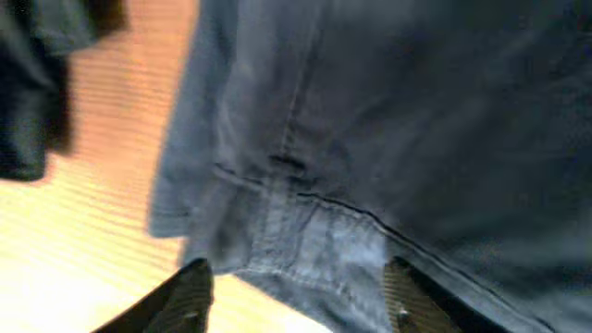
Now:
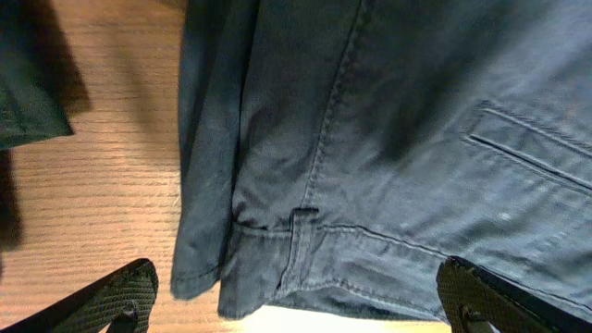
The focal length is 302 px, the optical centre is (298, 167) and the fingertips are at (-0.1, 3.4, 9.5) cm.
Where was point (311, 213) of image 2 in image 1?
[290, 167]
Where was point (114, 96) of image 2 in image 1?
[145, 15]
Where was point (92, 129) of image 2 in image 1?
[125, 48]
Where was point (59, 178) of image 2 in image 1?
[101, 95]
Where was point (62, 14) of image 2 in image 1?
out of view
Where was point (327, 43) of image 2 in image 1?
out of view
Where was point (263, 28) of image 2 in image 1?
out of view
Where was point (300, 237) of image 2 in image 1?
[272, 196]
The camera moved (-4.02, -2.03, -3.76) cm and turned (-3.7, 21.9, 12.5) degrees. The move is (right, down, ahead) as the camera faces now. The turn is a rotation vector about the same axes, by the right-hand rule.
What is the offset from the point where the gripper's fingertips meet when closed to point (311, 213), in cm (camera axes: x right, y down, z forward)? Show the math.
Same point in image 1: (290, 167)
Lens distortion: small
Corrected for the turn = (290, 167) rotated by (3.7, -21.9, -12.5) degrees = (166, 162)
Parallax in x = 166 - 311 = -145 px
Pixels from centre = 166 - 298 = -132 px
Depth = (focal length × move right - pixels from centre × move ahead) / parallax = (302 × (-4.02) - (-132) × (-3.76)) / (-145) = (-1214.04 - 496.32) / (-145) = -1710.36 / (-145) = 11.8 cm
Right of the camera = (x - centre x) × depth / focal length = (311 - 298) × 11.8 / 302 = 0.5 cm
Down from the camera = (y - centre y) × depth / focal length = (213 - 167) × 11.8 / 302 = 1.8 cm
Offset = (right, down, depth) - fingertips = (0.5, 1.8, 11.8) - (-0.1, 3.4, 9.5) = (0.6, -1.6, 2.3) cm
Would the fingertips close on that exact spot? no
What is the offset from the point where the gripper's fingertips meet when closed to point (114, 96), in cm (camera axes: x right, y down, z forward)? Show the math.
Same point in image 1: (145, 15)
Lens distortion: small
Corrected for the turn = (145, 15) rotated by (3.7, -21.9, -12.5) degrees = (-111, -8)
Parallax in x = -111 - 114 = -225 px
Pixels from centre = -111 - 298 = -409 px
Depth = (focal length × move right - pixels from centre × move ahead) / parallax = (302 × (-4.02) - (-409) × (-3.76)) / (-225) = (-1214.04 - 1537.84) / (-225) = -2751.88 / (-225) = 12.2 cm
Right of the camera = (x - centre x) × depth / focal length = (114 - 298) × 12.2 / 302 = -7.4 cm
Down from the camera = (y - centre y) × depth / focal length = (96 - 167) × 12.2 / 302 = -2.9 cm
Offset = (right, down, depth) - fingertips = (-7.4, -2.9, 12.2) - (-0.1, 3.4, 9.5) = (-7.3, -6.3, 2.7) cm
Would the fingertips close on that exact spot? no
